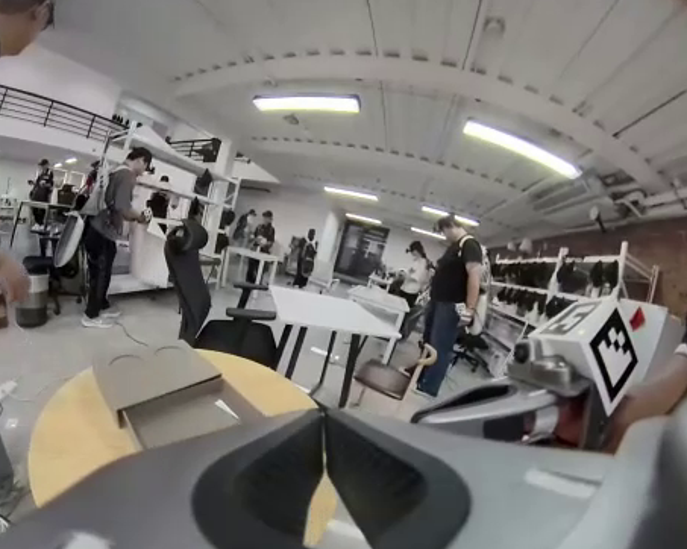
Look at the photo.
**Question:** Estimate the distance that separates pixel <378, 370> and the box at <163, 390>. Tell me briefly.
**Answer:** Around 1.37 meters.

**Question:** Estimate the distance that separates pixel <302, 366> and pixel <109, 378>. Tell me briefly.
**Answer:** Around 1.91 meters.

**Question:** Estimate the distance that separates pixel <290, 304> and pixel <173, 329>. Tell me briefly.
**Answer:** Around 1.59 meters.

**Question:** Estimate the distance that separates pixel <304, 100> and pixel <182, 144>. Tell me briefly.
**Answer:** Around 8.26 meters.

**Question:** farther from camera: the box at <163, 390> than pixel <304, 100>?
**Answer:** No

